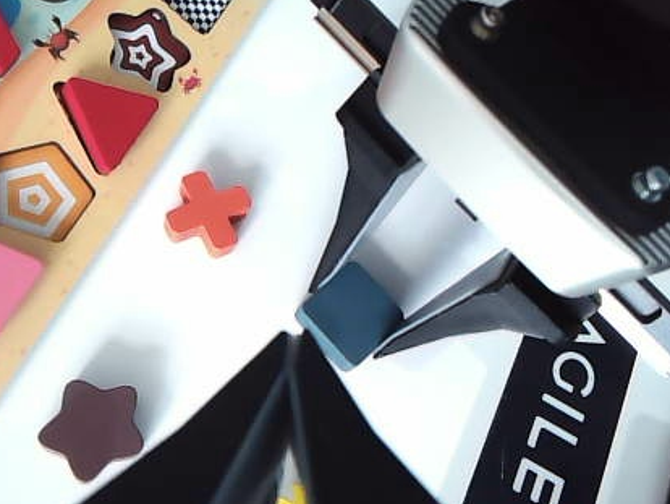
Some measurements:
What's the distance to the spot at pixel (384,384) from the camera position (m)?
Roughly 0.362 metres.
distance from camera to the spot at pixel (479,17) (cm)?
I'd say 15.2 centimetres.
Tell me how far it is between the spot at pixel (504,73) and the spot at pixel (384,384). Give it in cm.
Roughly 23.8 centimetres.
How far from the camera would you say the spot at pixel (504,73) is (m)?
It's roughly 0.147 metres from the lens.
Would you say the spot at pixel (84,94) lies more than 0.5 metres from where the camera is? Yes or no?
no
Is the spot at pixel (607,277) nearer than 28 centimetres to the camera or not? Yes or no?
yes
